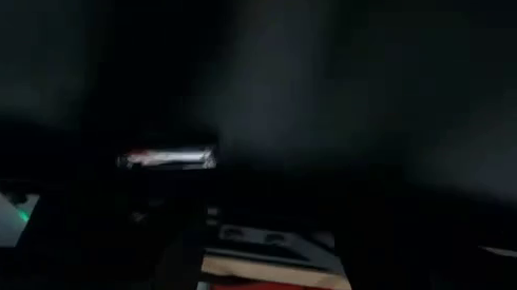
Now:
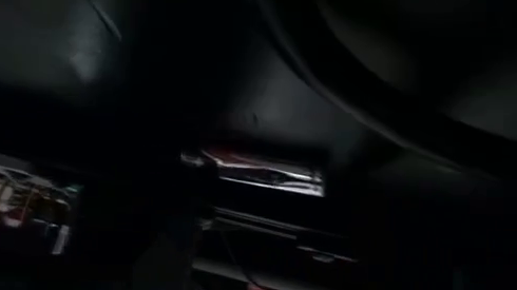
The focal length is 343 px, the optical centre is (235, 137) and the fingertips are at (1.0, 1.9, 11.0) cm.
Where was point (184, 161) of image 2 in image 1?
[118, 166]
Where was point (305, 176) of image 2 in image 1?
[199, 157]
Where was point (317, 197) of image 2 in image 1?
[209, 171]
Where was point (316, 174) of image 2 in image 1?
[206, 152]
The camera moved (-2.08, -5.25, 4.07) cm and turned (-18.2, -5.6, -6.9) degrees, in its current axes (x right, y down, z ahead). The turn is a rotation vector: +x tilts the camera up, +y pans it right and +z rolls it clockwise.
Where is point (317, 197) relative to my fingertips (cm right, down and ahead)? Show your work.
Same point in image 1: (209, 171)
Lens distortion: small
Without the rotation = (209, 171) rotated by (18.2, 5.6, 6.9) degrees = (245, 60)
Disparity in y = 60 - 197 = -137 px
Pixels from centre = 60 - 137 = -77 px
Depth = (focal length * move down - pixels from centre * move ahead) / disparity = (343 * (-5.25) - (-77) * 4.07) / (-137) = (-1800.75 - (-313.39)) / (-137) = -1487.36 / (-137) = 10.9 cm
Right of the camera = (x - centre x) * depth / focal length = (317 - 235) * 10.9 / 343 = 2.6 cm
Down from the camera = (y - centre y) * depth / focal length = (197 - 137) * 10.9 / 343 = 1.9 cm
Offset = (right, down, depth) - fingertips = (2.6, 1.9, 10.9) - (1.0, 1.9, 11.0) = (1.6, 0.0, -0.1) cm
Would closing now pinch that exact spot? yes
